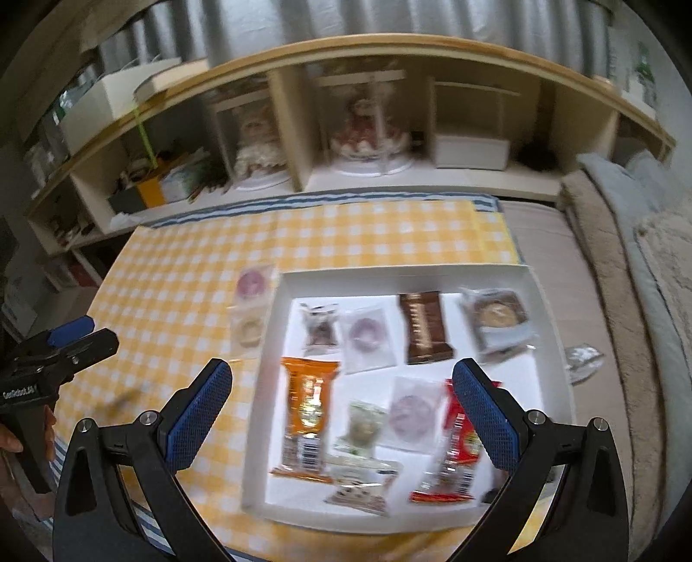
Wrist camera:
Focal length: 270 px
The scene depth at the point at x=428, y=361 is 10.5 in.
Checking the point at x=350, y=80 against the point at x=178, y=464, the farther from the camera turns out to be the point at x=350, y=80.
The distance from the camera to the point at x=483, y=350 minus the distance to the point at x=317, y=448 comes out to 1.5 in.
The point at x=553, y=310 and the point at x=483, y=350 are 6.5 in apart.
From the lens, the point at x=553, y=310 is about 11.5 in away.
